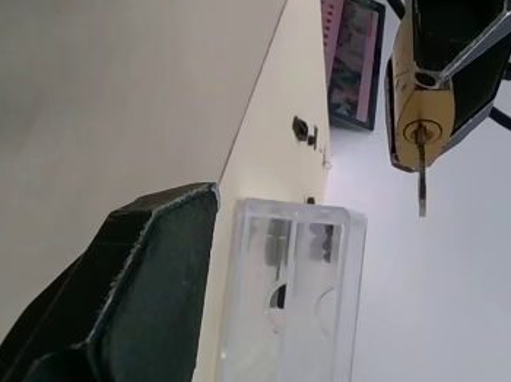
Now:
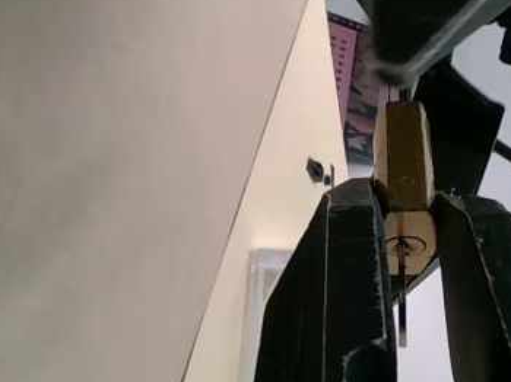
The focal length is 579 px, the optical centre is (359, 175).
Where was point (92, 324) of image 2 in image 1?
hidden
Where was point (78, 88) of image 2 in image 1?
[91, 17]
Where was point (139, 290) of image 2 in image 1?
hidden
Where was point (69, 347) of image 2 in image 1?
hidden
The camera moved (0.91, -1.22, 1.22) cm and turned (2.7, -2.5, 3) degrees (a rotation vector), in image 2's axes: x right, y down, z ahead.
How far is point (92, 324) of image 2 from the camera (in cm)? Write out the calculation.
Match in image 1: hidden, so can't triangulate
Depth by eye ≈ 22.9 cm
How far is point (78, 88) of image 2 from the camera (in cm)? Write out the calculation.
Match in image 1: (91, 17)
Lens distortion: small
Corrected for the turn = (91, 17) rotated by (-2.7, 2.5, -3) degrees = (117, 62)
Disparity in x = 117 - 78 = 39 px
Pixels from centre = 117 - 359 = -242 px
Depth = (focal length × move right - pixels from centre × move ahead) / disparity = (579 × 0.91 - (-242) × 1.22) / 39 = (526.89 - (-295.24)) / 39 = 822.13 / 39 = 21.1 cm
